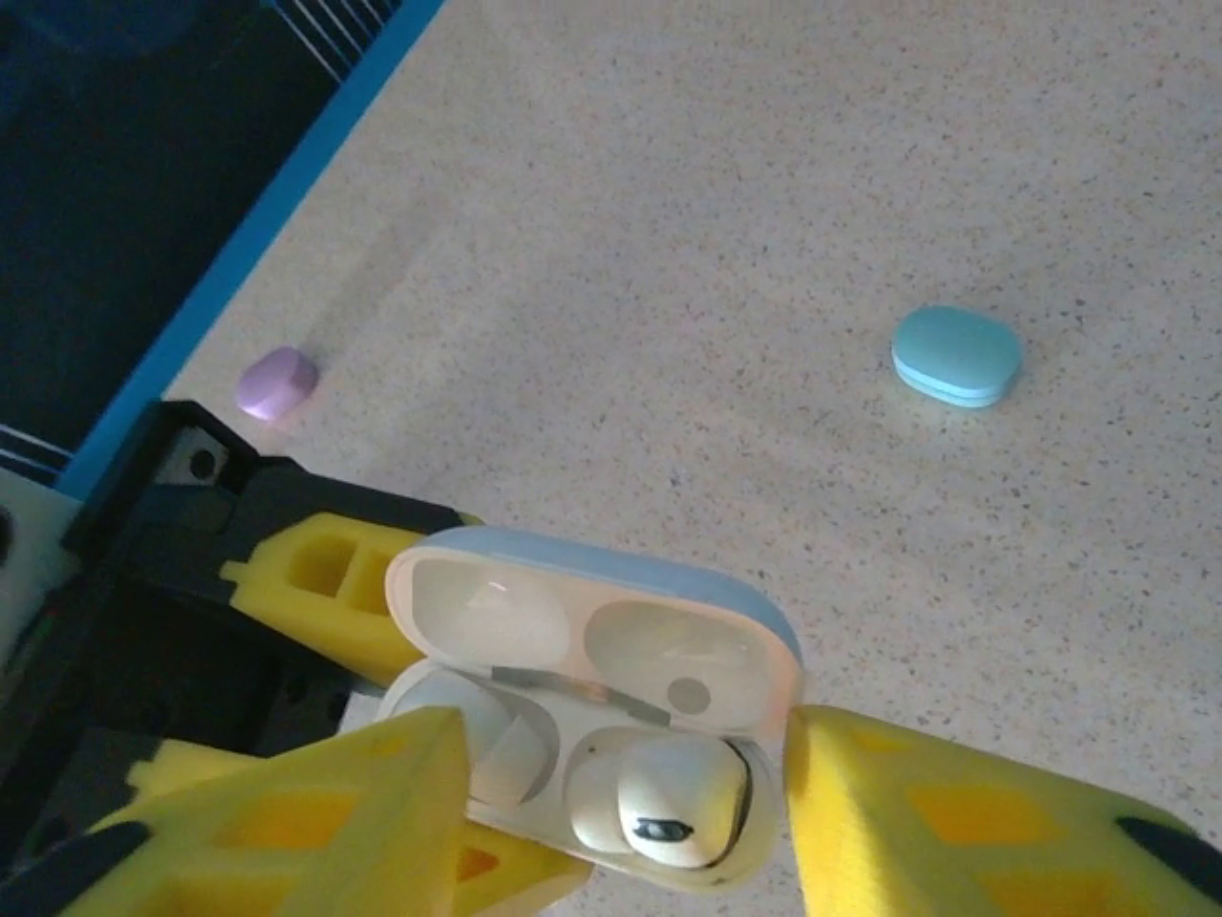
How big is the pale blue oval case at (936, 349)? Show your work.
Actual span ≈ 5.8 cm
Endpoints: (894, 335), (1015, 375)
Apparent span = √((1015 - 894)² + (375 - 335)²) = 127 px
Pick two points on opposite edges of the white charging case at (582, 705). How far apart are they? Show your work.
Actual span ≈ 3.9 cm
Endpoints: (554, 846), (614, 550)
Apparent span = √((614 - 554)² + (846 - 550)²) = 302 px
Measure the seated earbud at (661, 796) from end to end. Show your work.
Actual span ≈ 2.3 cm
Endpoints: (570, 778), (746, 813)
Apparent span = √((746 - 570)² + (813 - 778)²) = 179 px
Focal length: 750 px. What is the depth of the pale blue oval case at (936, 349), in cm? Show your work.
Depth = focal length × actual span / apparent span = 750 × 5.8 / 127 = 34.3 cm
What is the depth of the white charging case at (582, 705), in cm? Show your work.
Depth = focal length × actual span / apparent span = 750 × 3.9 / 302 = 9.7 cm
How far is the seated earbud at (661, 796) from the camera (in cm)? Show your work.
Depth = focal length × actual span / apparent span = 750 × 2.3 / 179 = 9.6 cm
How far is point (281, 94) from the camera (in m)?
0.69
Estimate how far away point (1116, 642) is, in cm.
30.8
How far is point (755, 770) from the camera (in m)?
0.10
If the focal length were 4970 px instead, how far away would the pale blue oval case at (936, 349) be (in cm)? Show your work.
Depth = focal length × actual span / apparent span = 4970 × 5.8 / 127 = 227.0 cm
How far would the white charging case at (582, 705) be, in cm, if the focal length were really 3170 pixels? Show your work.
Depth = focal length × actual span / apparent span = 3170 × 3.9 / 302 = 40.9 cm
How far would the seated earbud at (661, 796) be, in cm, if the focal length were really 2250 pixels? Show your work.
Depth = focal length × actual span / apparent span = 2250 × 2.3 / 179 = 28.9 cm
